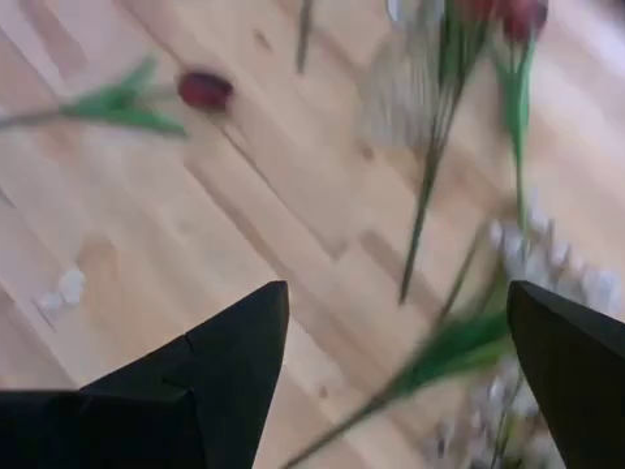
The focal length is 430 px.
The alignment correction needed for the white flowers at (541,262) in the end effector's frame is 13.4cm to the right and 9.5cm down.
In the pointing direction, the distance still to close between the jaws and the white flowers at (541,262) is 22.9cm.
